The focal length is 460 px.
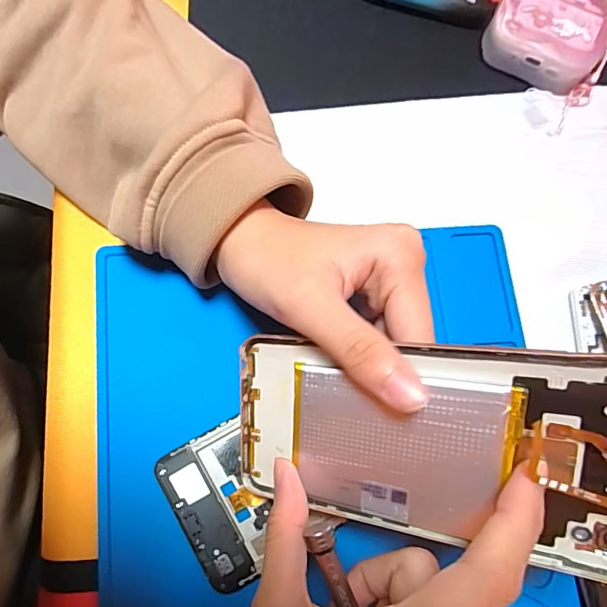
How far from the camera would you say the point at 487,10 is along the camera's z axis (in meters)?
0.343

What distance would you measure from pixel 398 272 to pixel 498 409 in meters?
0.058

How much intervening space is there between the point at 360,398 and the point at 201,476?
9.0 cm

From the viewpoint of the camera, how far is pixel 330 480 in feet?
0.613

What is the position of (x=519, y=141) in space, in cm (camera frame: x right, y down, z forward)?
(12.2, -9.1, 31.9)

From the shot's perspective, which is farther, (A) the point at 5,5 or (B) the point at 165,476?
(A) the point at 5,5

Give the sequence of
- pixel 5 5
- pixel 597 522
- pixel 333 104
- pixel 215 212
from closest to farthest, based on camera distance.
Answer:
pixel 597 522
pixel 215 212
pixel 5 5
pixel 333 104

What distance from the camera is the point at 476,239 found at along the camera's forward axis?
0.954 feet

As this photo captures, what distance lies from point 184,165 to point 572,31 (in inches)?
9.71

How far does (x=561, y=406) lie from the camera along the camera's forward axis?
163mm

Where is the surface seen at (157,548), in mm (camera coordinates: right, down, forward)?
(-71, 119, 198)

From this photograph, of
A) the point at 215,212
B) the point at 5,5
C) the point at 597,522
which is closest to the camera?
the point at 597,522

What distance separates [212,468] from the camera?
0.705 ft

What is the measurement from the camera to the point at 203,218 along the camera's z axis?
0.206m

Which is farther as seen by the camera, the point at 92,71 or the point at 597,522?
the point at 92,71

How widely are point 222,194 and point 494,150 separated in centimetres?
18.6

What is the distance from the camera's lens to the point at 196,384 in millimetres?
232

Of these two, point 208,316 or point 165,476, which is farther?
point 208,316

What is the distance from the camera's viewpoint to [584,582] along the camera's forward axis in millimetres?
225

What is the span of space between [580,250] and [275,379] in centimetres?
21.1

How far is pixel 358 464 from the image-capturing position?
183 mm

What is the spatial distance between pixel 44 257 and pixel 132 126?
30.6 centimetres

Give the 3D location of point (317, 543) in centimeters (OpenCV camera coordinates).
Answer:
(0.4, 9.0, 16.2)
